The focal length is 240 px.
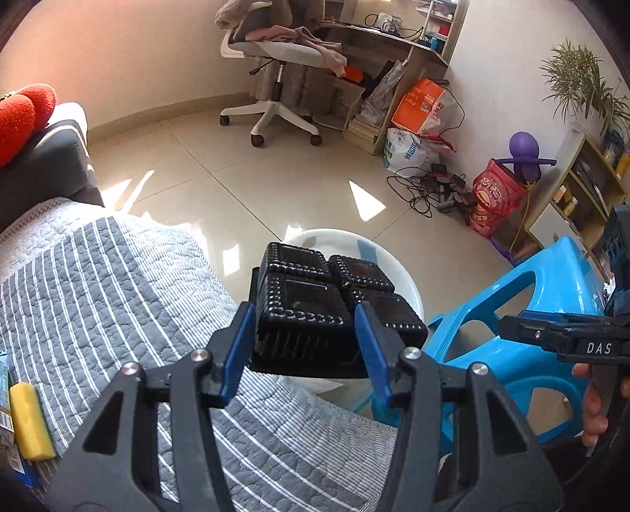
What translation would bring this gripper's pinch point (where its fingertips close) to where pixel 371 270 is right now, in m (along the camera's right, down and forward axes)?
(0.048, -0.019, 0.038)

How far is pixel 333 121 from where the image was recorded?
5.008 feet

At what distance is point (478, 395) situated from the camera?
5.0cm

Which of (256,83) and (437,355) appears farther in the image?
(256,83)

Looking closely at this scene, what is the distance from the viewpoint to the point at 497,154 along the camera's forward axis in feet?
2.954

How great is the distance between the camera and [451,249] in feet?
2.855

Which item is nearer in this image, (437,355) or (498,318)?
(437,355)

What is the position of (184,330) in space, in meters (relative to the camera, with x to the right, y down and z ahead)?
(-0.121, 0.083, 0.213)

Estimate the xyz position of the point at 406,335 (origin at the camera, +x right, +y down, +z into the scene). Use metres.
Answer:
(0.058, 0.050, 0.122)

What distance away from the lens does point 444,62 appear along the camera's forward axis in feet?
2.825

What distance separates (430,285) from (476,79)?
1.156 m

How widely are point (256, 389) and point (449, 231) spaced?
1.054 m

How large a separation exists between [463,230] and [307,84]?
1.300 metres

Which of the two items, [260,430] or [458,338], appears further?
[458,338]

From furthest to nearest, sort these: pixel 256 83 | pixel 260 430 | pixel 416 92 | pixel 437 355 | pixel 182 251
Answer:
pixel 256 83, pixel 416 92, pixel 437 355, pixel 182 251, pixel 260 430

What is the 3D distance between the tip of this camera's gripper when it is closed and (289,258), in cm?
3.5

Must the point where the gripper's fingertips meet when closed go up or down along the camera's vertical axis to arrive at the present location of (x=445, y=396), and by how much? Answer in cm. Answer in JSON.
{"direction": "down", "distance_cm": 1.6}

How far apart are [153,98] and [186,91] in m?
0.221

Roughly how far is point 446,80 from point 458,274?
1.097m

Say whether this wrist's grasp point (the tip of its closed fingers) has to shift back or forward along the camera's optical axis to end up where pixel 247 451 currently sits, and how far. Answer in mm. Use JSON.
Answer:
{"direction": "forward", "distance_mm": 20}

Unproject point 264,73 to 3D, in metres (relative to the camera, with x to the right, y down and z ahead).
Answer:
(-0.250, -1.103, 1.232)

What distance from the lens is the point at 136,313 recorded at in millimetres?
208

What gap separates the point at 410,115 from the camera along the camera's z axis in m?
1.037

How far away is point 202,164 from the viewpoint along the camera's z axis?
2.890 feet

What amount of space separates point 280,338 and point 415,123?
128.6 cm

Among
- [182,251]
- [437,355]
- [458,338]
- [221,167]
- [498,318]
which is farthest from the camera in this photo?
[221,167]

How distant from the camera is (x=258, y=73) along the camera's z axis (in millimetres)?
1291
